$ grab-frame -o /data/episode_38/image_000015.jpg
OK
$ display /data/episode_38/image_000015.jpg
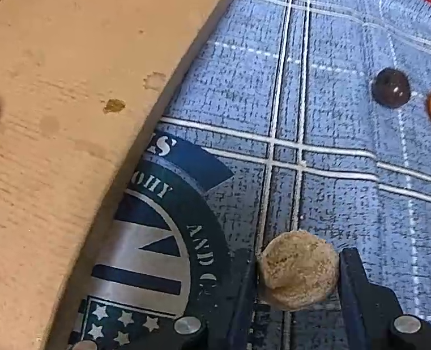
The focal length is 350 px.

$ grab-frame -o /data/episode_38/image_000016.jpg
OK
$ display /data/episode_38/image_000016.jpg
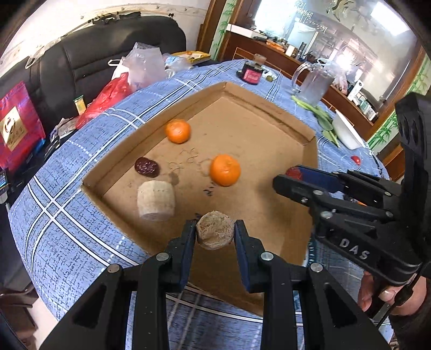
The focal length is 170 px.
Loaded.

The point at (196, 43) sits 109.1 cm from the camera.
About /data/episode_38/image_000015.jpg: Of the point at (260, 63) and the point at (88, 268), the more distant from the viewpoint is the point at (260, 63).
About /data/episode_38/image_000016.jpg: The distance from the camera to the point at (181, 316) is 10.2 cm.
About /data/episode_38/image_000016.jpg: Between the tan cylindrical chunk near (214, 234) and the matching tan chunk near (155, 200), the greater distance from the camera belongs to the matching tan chunk.
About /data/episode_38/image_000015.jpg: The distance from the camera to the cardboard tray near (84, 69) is 19.3 cm.
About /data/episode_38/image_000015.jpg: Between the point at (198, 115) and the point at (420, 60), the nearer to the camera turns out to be the point at (198, 115).
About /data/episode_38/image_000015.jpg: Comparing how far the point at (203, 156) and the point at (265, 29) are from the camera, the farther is the point at (265, 29).
